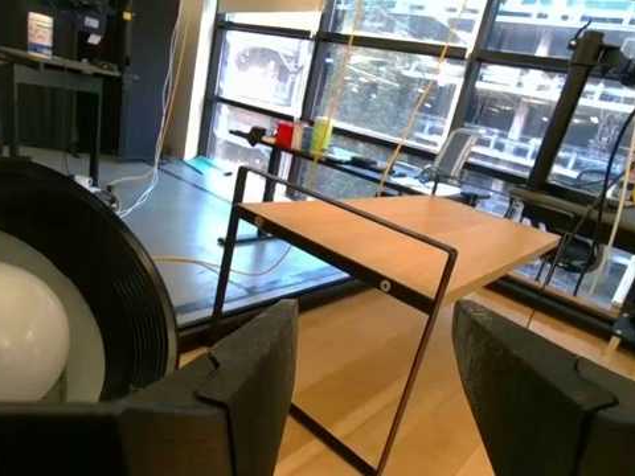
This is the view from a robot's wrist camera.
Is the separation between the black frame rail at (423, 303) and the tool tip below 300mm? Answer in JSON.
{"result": true}

